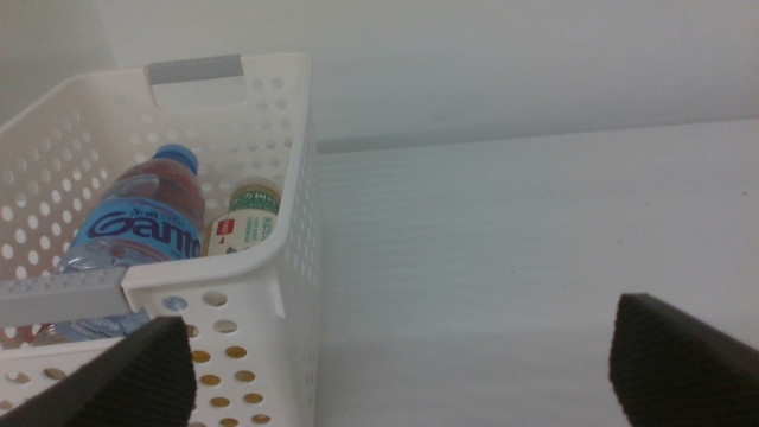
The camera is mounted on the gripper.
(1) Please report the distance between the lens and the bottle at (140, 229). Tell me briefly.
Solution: About 29.8 cm from the camera.
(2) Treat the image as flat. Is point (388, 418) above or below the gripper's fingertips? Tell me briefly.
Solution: In the image, point (388, 418) is below the gripper's fingertips.
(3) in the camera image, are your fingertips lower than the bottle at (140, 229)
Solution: Yes.
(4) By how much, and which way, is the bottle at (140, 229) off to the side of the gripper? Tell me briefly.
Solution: Approximately 13.6 cm left.
